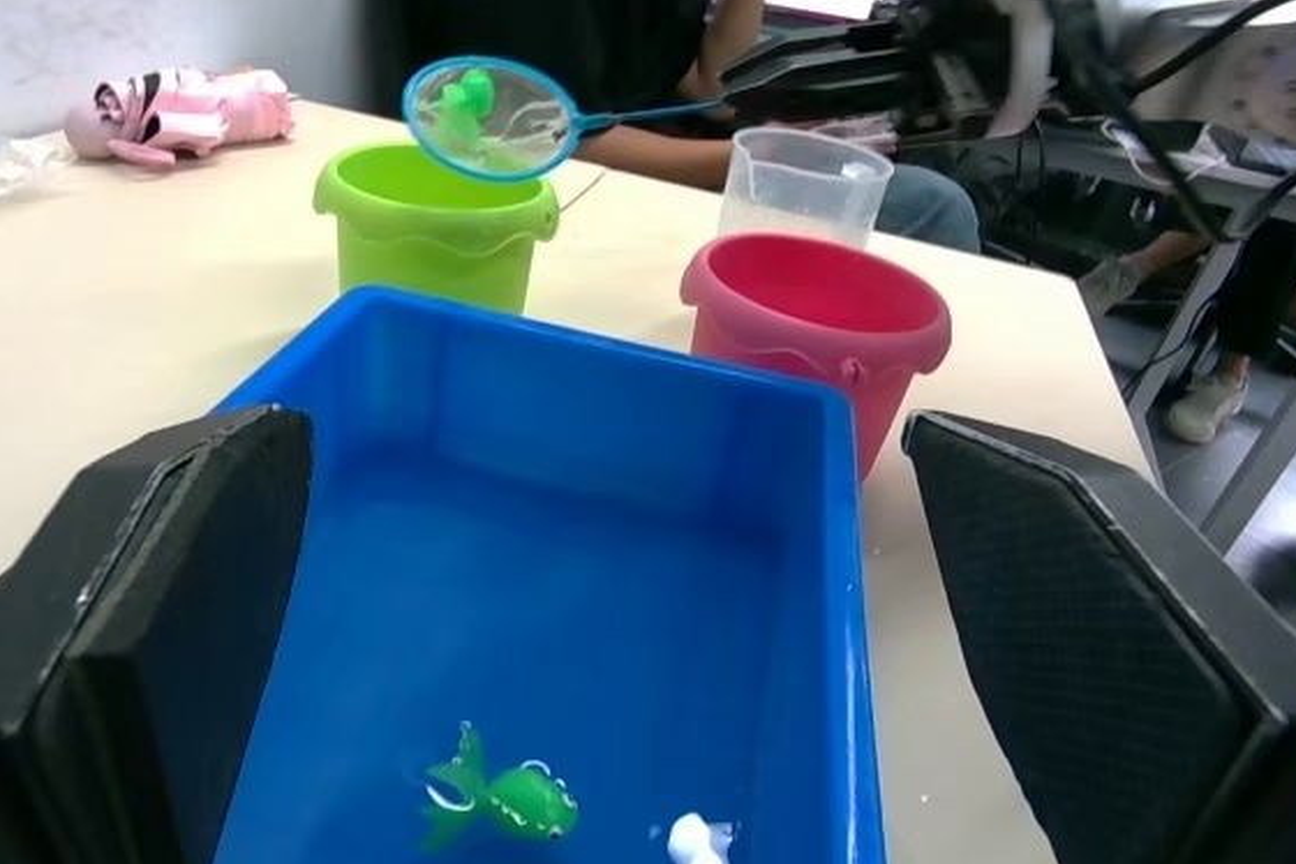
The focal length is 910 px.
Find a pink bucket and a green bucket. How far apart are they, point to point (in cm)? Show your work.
Pink bucket: at (825, 306), depth ~ 39.2 cm
Green bucket: at (426, 227), depth ~ 38.1 cm
Offset across the image ~ 17.4 cm
Depth offset = 39.2 - 38.1 = 1.1 cm
Total distance = sqrt(offset across the image**2 + depth offset**2) = sqrt(17.4**2 + 1.1**2) = 17.4 cm
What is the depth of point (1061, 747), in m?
0.072
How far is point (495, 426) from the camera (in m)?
0.346
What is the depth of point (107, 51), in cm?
75.1
